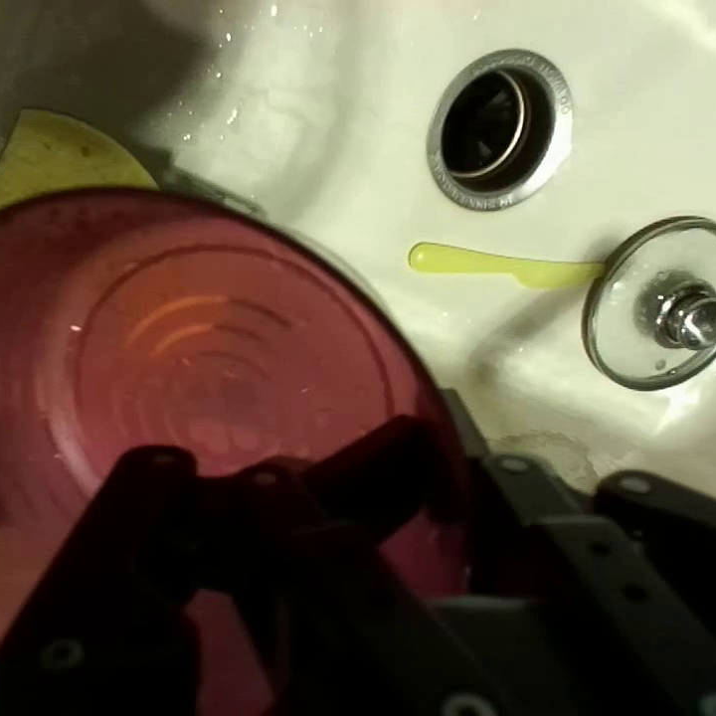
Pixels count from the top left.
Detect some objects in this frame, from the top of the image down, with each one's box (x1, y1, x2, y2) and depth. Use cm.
- metal sink drain: [428, 49, 573, 211], 52.7 cm
- yellow-green plastic knife: [409, 243, 605, 289], 54.9 cm

